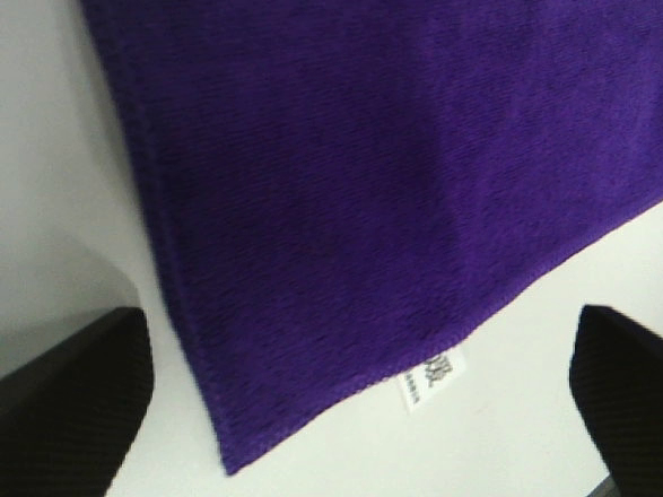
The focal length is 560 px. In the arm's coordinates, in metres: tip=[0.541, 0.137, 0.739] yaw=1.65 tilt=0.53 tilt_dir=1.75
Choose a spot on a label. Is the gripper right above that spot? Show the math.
Label: pixel (429, 380)
Where the gripper would land: (311, 302)
Gap right in the picture ~ 0.038 m
Gap up in the picture ~ -0.035 m
Picture right, in the arm's axes = (cos(yaw), sin(yaw)) = (cos(1.65), sin(1.65)) = (-0.079, 0.997)
Picture up, in the arm's axes = (-sin(yaw), cos(yaw)) = (-0.997, -0.079)
Move = gap right * picture right + gap up * picture up = 0.038 * (-0.079, 0.997) + (-0.035) * (-0.997, -0.079) = (0.032, 0.041) m
New position = tip + move = (0.541, 0.137) + (0.032, 0.041) = (0.573, 0.178) m
Distance to move = sqrt(0.032**2 + 0.041**2) = 0.052 m
Lined up (within 0.02 m)? 0.052 >= 0.02, so no
